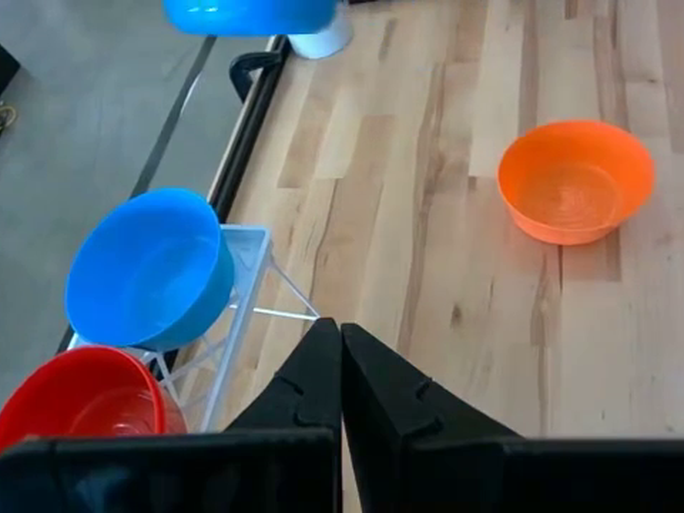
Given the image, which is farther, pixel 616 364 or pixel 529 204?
pixel 529 204

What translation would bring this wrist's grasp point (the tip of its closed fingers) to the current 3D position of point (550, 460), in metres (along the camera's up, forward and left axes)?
(0.004, -0.072, -0.016)

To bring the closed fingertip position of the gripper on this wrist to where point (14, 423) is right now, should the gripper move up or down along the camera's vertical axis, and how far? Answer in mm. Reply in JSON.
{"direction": "down", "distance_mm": 81}

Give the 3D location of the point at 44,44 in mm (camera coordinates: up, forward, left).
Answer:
(1428, 2929, 2002)

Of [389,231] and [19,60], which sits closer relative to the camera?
[389,231]

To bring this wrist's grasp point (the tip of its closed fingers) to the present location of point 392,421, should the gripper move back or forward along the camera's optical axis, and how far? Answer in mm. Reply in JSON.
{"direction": "back", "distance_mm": 44}

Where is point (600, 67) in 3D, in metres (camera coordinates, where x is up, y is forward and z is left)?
(0.201, 0.516, -0.274)

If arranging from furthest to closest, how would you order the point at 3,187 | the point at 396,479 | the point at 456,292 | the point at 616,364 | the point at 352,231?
the point at 3,187
the point at 352,231
the point at 456,292
the point at 616,364
the point at 396,479

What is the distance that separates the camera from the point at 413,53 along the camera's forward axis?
1.985 feet

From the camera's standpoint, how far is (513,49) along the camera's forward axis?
563 mm

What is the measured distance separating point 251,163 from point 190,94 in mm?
1877

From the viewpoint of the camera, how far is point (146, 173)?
2.019 metres

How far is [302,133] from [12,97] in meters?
3.060

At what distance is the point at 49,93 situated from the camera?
2625 millimetres

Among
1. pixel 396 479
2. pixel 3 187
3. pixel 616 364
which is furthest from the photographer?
pixel 3 187

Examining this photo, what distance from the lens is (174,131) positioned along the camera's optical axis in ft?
6.922

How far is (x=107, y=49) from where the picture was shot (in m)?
2.691

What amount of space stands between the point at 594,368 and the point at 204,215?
0.320 m

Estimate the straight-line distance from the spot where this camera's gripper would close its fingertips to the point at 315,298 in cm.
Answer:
36.2

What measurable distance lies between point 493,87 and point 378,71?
149mm

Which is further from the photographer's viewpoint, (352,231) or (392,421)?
(352,231)

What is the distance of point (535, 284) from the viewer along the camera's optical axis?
1.377 feet

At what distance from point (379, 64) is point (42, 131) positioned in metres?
2.562

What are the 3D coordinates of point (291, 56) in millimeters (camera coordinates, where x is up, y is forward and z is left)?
(295, 676, 76)

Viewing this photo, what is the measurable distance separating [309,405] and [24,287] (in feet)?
7.434

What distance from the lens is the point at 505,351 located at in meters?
0.399

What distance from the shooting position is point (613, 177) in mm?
441
